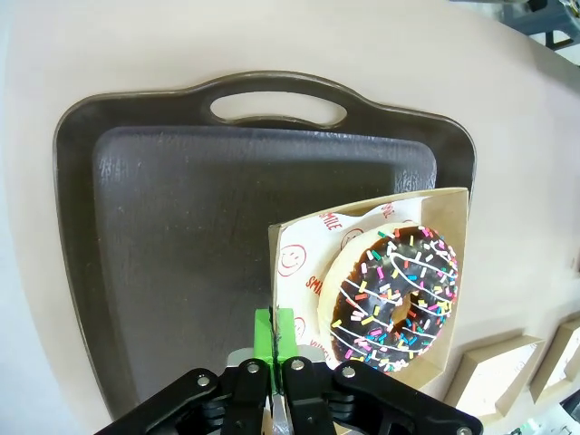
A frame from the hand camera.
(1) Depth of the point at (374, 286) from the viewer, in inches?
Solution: 6.1 inches or so.
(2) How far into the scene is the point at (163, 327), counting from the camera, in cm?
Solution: 23.3 centimetres.
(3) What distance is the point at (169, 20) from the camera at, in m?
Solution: Roughly 0.175 metres from the viewpoint.
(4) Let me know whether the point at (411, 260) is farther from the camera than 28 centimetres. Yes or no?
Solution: No
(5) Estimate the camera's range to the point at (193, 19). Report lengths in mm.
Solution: Looks like 178 millimetres.
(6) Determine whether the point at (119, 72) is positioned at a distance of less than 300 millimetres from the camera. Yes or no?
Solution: Yes
